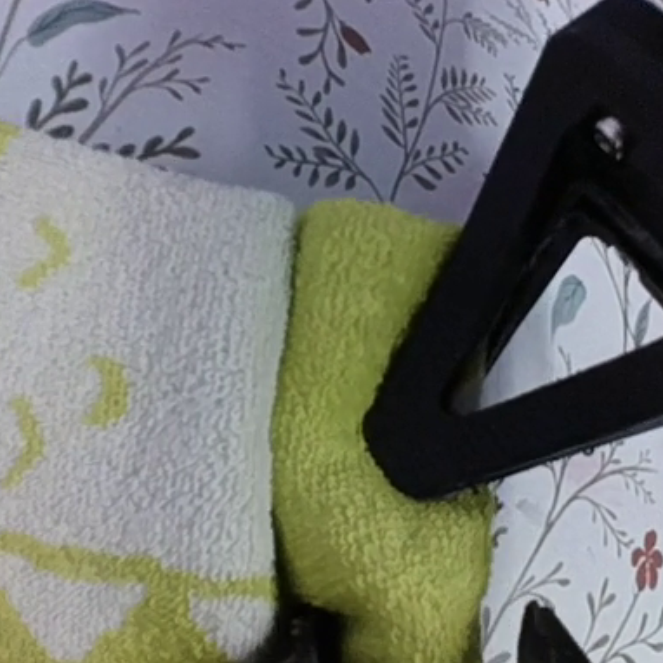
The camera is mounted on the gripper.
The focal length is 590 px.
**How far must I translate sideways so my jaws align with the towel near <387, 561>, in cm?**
Left: 0.5 centimeters.

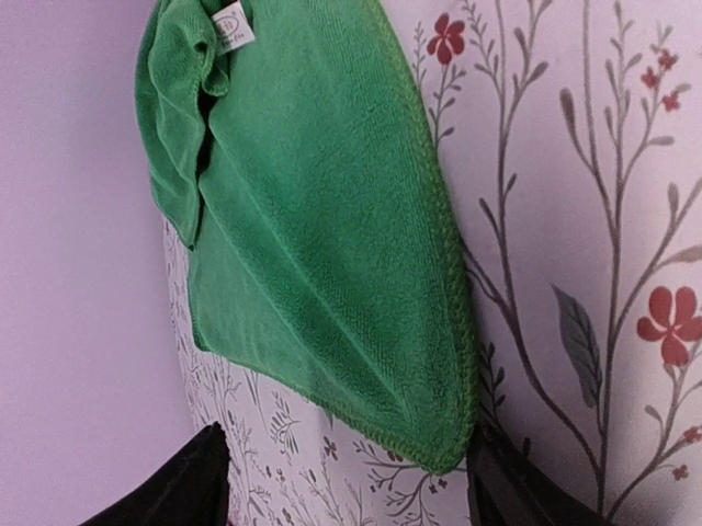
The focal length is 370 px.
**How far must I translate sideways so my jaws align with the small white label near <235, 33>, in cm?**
Left: 6.3 centimeters.

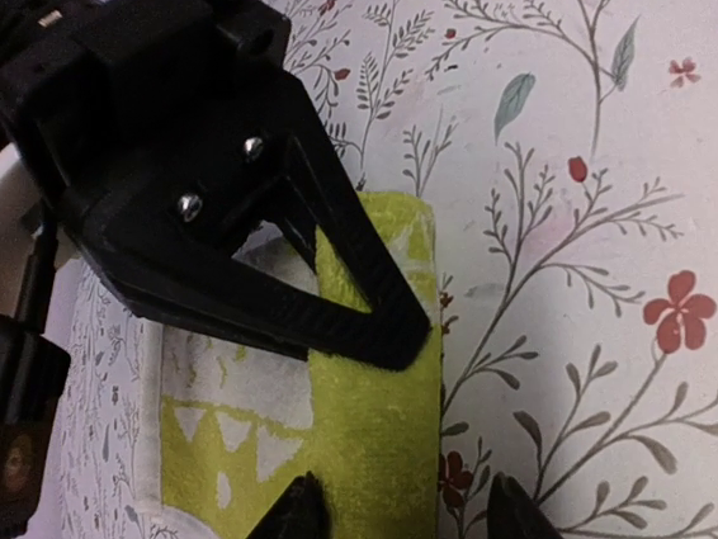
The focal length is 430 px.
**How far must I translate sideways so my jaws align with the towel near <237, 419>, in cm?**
Left: 6.6 centimeters.

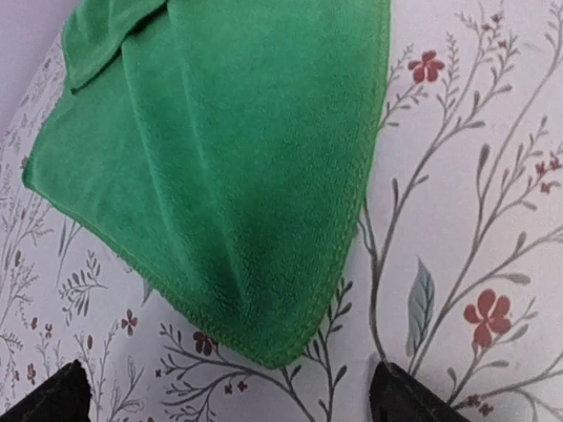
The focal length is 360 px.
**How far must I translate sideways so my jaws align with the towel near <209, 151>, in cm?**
Left: 1.0 centimeters.

